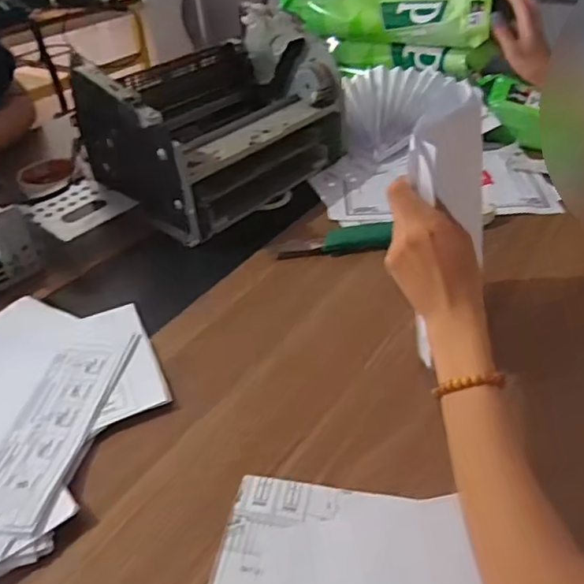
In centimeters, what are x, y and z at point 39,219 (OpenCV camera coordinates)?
(-30.7, -8.9, 69.9)

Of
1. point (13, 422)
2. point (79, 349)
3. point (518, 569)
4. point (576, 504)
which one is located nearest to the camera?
point (518, 569)

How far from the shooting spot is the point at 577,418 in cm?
63.5

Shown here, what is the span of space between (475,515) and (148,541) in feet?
0.760

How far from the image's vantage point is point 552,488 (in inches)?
25.54

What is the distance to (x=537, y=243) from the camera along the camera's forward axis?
0.682 m

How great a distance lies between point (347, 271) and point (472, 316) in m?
0.232

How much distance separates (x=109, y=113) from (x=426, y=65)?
53.9cm

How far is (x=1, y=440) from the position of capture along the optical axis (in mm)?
471

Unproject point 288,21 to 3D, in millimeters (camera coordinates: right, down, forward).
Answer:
(-4, -394, 812)

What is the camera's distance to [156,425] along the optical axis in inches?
19.18

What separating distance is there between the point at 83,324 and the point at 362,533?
0.345m

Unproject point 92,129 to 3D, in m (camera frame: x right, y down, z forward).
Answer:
(-0.252, -0.206, 0.721)

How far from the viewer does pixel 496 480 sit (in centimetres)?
35.2

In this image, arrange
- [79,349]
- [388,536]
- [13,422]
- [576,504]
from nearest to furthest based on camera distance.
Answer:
[388,536] < [13,422] < [79,349] < [576,504]

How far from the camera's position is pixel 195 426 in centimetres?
48.7

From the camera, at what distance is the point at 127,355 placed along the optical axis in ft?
1.794

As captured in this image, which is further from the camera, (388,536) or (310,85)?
(310,85)

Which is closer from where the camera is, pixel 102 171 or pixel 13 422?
pixel 13 422

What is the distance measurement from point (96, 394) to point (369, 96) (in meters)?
0.633

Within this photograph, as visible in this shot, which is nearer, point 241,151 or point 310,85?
point 241,151

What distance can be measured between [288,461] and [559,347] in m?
0.376

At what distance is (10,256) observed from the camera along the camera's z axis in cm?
64.4
